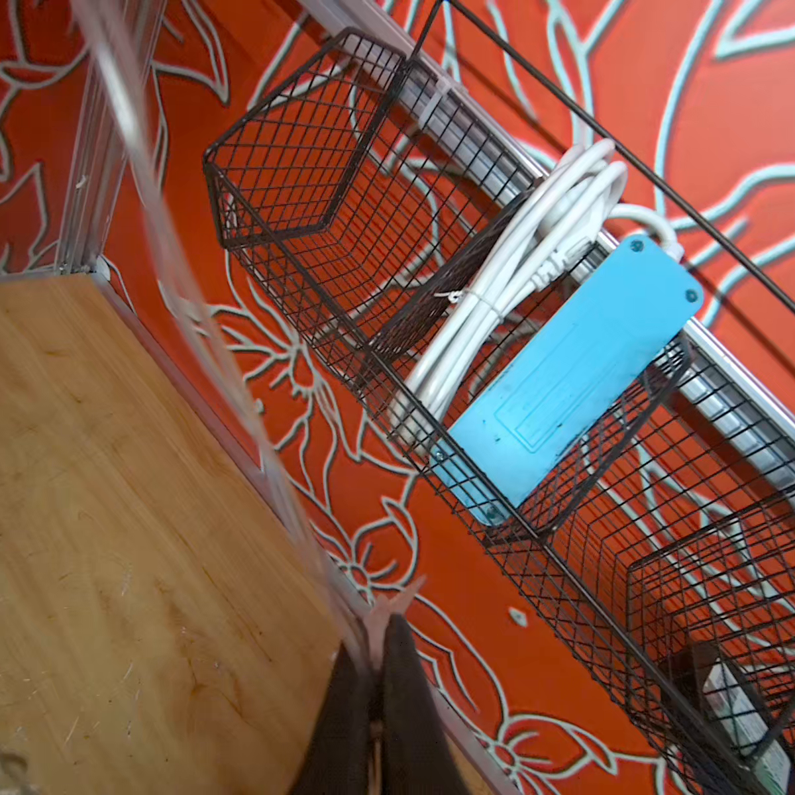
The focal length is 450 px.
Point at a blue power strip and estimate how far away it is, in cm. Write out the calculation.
Position in the image: (618, 321)
Edges: (481, 470), (674, 260)
Apparent size = √((674 - 481)² + (470 - 260)²) = 285 px
Actual size ≈ 14.2 cm
Depth = focal length · actual size / apparent size = 450 · 14.2 / 285 = 22.4 cm
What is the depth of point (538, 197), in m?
0.22
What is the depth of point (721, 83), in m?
0.25
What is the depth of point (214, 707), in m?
0.36
